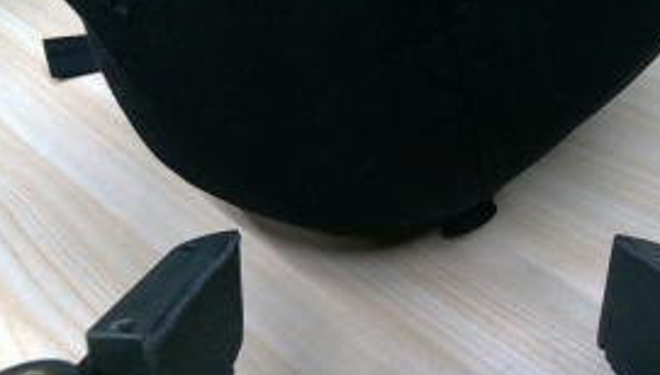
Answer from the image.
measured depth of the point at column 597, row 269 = 138 mm
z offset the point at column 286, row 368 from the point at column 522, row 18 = 31 mm
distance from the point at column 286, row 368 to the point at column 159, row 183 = 81 mm
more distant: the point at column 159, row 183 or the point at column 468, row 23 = the point at column 159, row 183
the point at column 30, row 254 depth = 161 mm
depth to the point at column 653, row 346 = 77 mm
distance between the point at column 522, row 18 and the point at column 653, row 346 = 61 mm
